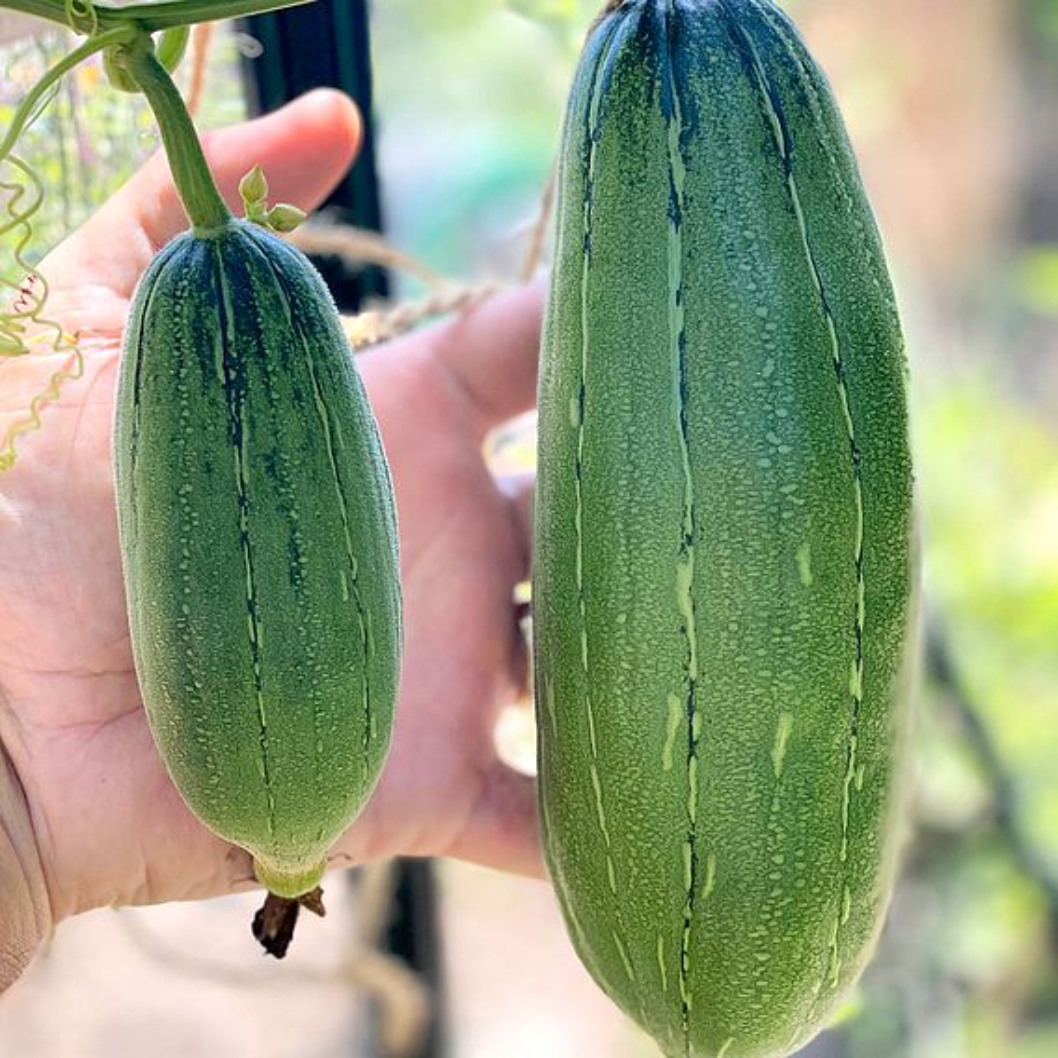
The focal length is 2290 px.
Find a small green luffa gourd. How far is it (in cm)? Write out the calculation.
Location: (250, 531)
Edges: (146, 47), (302, 896)
Apparent size = √((302 − 146)² + (896 − 47)²) = 863 px
Real size ≈ 13.5 cm
Depth = focal length × real size / apparent size = 2290 × 13.5 / 863 = 35.8 cm
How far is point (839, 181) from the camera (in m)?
0.39
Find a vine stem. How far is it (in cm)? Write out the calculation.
Location: (177, 136)
Edges: (135, 38), (217, 230)
Apparent size = √((217 − 135)² + (230 − 38)²) = 209 px
Real size ≈ 3.1 cm
Depth = focal length × real size / apparent size = 2290 × 3.1 / 209 = 34.0 cm
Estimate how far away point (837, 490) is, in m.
0.38
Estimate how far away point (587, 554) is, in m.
0.39
